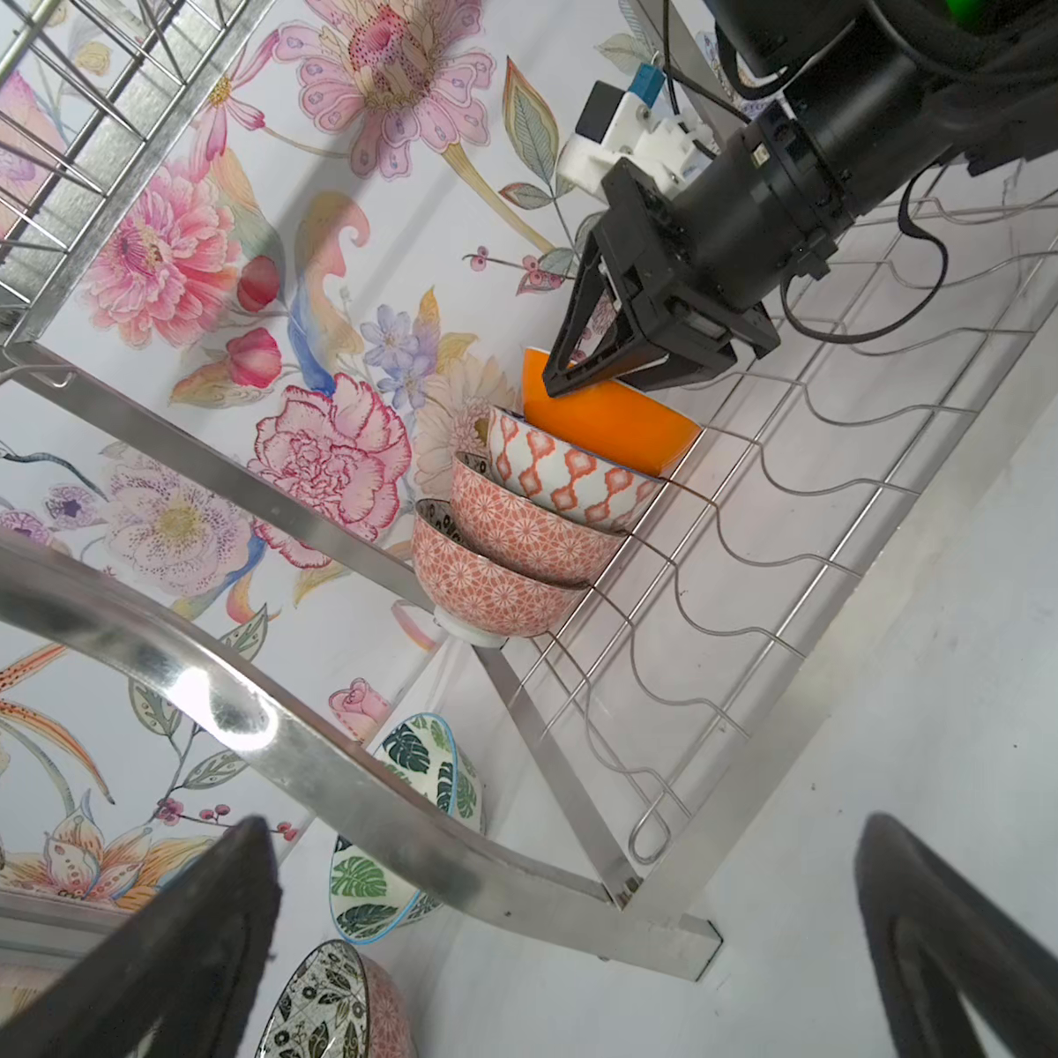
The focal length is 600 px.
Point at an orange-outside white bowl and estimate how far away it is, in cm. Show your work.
Location: (608, 427)
Opposite edges: (523, 382), (686, 452)
Size in pixels = sqrt((686 - 523)**2 + (452 - 382)**2) = 177 px
Real size ~ 9.6 cm
Distance = focal length * real size / size in pixels = 600 * 9.6 / 177 = 32.5 cm
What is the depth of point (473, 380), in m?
0.53
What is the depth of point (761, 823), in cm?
25.7
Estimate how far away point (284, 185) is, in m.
0.44
